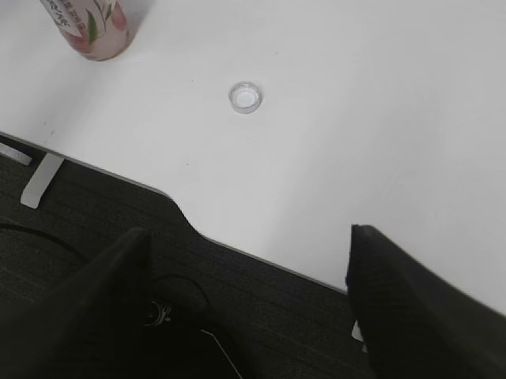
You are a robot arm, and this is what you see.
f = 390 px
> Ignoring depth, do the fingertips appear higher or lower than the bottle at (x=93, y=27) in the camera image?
Lower.
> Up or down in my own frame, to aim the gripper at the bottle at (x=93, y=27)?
Up.
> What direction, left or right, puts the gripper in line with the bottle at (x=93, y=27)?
Left.
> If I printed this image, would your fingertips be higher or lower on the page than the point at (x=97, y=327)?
Higher.
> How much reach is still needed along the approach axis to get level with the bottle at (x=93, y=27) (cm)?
29.5 centimetres.
